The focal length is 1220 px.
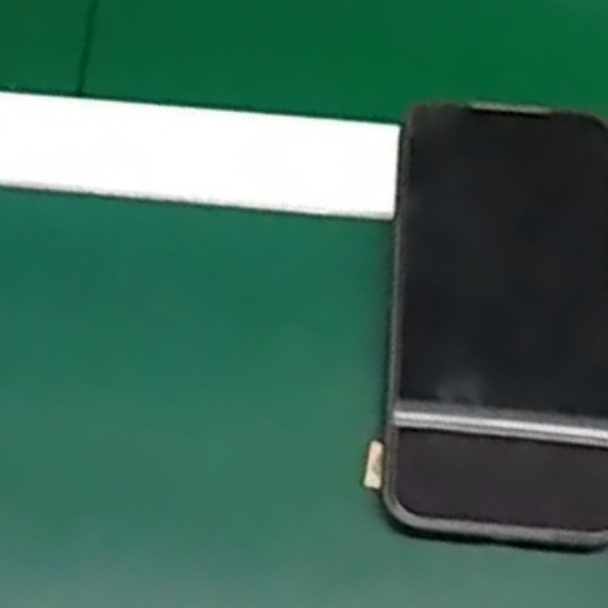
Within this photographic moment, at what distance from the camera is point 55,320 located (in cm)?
43.5

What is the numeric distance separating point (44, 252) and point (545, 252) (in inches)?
7.03

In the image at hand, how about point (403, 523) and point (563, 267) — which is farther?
point (563, 267)

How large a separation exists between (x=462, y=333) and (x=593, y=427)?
0.053m

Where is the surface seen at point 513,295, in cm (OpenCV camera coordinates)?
(7.2, -0.2, 43.2)

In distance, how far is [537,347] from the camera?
0.425m

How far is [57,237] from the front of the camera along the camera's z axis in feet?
1.446

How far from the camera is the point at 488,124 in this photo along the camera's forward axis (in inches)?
18.01

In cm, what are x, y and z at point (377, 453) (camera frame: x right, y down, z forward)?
(2.4, 5.0, 40.9)

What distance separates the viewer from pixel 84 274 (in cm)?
44.0

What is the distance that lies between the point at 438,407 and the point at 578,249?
0.079 m

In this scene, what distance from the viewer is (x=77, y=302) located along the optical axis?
1.438ft

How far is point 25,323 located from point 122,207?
0.184 ft

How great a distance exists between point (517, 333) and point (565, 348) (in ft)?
0.055

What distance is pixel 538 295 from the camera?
1.420 feet

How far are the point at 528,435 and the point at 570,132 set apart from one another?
0.119 m

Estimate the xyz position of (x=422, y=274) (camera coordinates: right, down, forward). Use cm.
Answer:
(4.1, -1.0, 43.2)

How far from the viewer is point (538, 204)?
1.470 feet

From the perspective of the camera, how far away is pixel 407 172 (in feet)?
1.474
